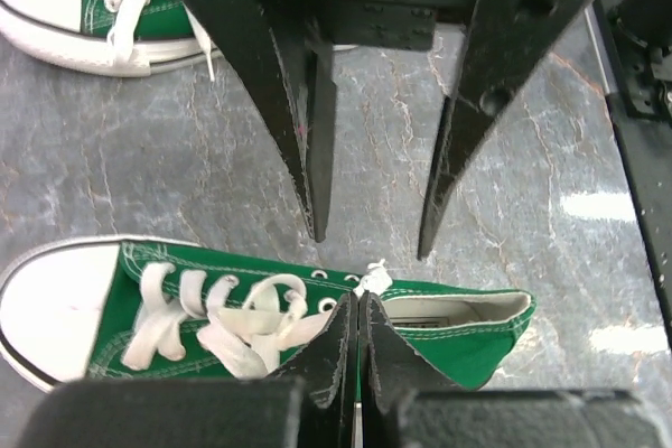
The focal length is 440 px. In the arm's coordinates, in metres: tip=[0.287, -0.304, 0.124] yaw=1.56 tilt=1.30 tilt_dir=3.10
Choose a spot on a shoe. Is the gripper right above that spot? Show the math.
Shoe: pixel (101, 306)
Where the gripper would land: (340, 362)
Error right in the image ≈ -0.115 m
Error up in the image ≈ 0.015 m
Image right, in the arm's axes = (cos(yaw), sin(yaw)) = (cos(1.56), sin(1.56)) = (0.011, 1.000)
Image up, in the arm's axes = (-sin(yaw), cos(yaw)) = (-1.000, 0.011)
Move = error right × image right + error up × image up = -0.115 × (0.011, 1.000) + 0.015 × (-1.000, 0.011) = (-0.016, -0.115) m
New position = tip + move = (0.287, -0.304) + (-0.016, -0.115) = (0.271, -0.419) m
Length of the move = √((-0.016)² + (-0.115)²) = 0.116 m
Lined up (within 0.02 m)? 0.116 ≥ 0.02, so no
